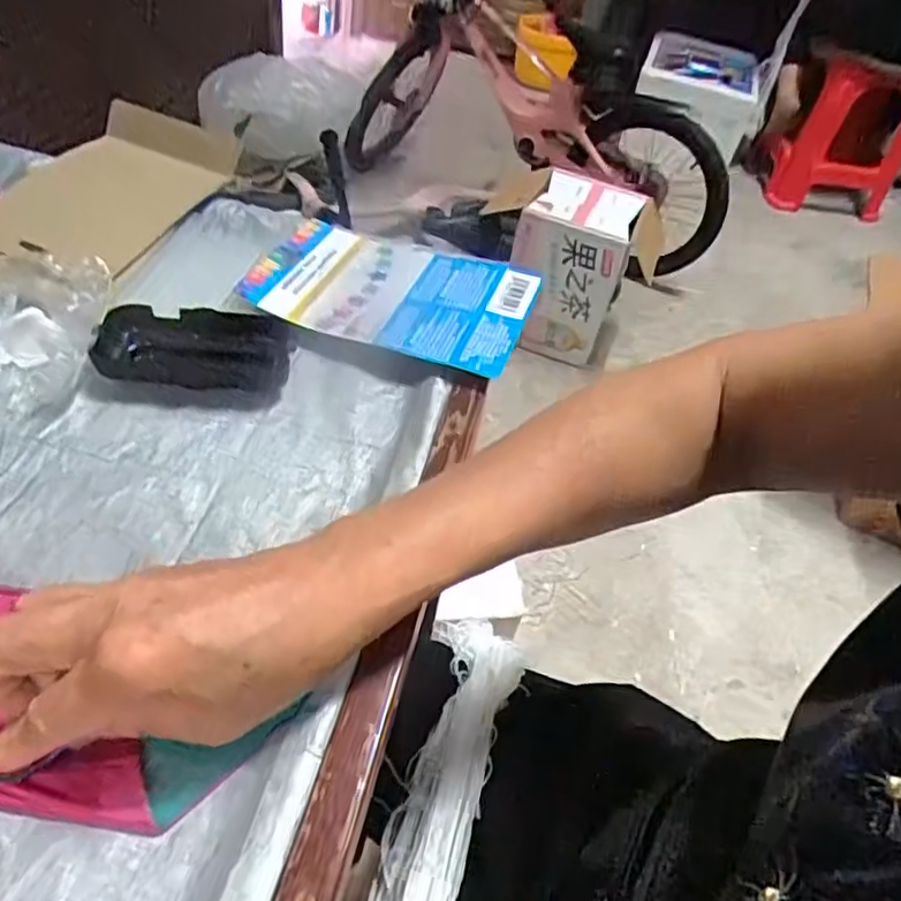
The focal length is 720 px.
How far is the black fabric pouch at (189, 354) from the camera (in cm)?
43.1
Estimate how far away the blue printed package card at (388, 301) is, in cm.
48.3
